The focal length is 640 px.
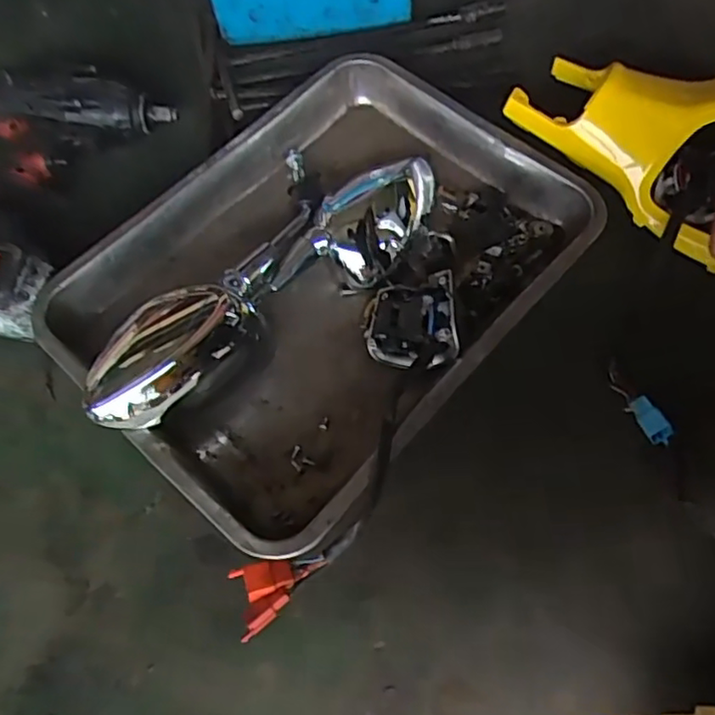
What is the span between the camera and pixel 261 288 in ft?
1.722

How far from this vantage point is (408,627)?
43.4 cm

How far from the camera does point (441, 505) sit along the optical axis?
1.519 ft

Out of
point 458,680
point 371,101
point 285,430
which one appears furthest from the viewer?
point 371,101

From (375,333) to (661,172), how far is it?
27.4 centimetres

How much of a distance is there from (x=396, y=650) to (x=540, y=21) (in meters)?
0.612

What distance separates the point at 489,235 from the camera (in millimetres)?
545

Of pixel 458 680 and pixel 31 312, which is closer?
pixel 458 680

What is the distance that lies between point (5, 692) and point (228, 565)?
16.2 centimetres

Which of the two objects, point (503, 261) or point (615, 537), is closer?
point (615, 537)

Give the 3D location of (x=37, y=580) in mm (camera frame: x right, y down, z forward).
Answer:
(-225, 157, 453)

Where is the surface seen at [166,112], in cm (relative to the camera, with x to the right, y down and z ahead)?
(-17.7, -22.8, 59.9)

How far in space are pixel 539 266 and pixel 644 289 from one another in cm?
8.5

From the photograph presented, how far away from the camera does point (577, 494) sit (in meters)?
0.457

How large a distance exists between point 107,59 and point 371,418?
0.497 metres

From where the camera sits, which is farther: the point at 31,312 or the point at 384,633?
the point at 31,312

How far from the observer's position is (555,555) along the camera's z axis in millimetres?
446

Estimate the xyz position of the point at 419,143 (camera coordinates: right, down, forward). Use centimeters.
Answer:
(5.7, -19.9, 59.9)

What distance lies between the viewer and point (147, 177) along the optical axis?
61.4 centimetres

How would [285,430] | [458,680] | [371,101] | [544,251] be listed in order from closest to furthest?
[458,680]
[285,430]
[544,251]
[371,101]

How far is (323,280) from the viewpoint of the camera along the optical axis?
54.8 centimetres

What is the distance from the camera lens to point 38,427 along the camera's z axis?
0.508 meters

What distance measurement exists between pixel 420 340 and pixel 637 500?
0.188 m
